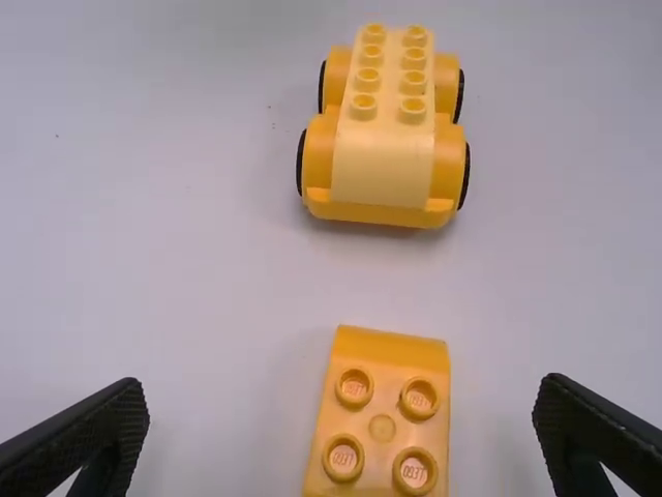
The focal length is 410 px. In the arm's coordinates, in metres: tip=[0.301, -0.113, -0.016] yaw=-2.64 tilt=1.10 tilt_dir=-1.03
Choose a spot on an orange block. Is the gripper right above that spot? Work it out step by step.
Orange block: pixel (383, 428)
Where the gripper would land: (343, 403)
Error right in the picture ≈ 0.010 m
Error up in the picture ≈ -0.005 m
Picture right, in the arm's axes = (cos(yaw), sin(yaw)) = (cos(-2.64), sin(-2.64)) = (-0.877, -0.481)
Picture up, in the arm's axes = (-sin(yaw), cos(yaw)) = (0.481, -0.877)
Move = error right × picture right + error up × picture up = 0.010 × (-0.877, -0.481) + (-0.005) × (0.481, -0.877) = (-0.011, 0.000) m
New position = tip + move = (0.301, -0.113) + (-0.011, 0.000) = (0.290, -0.113) m
Distance to move = √((-0.011)² + 0.000²) = 0.011 m
Lined up (within 0.02 m)? 0.011 < 0.02, so yes
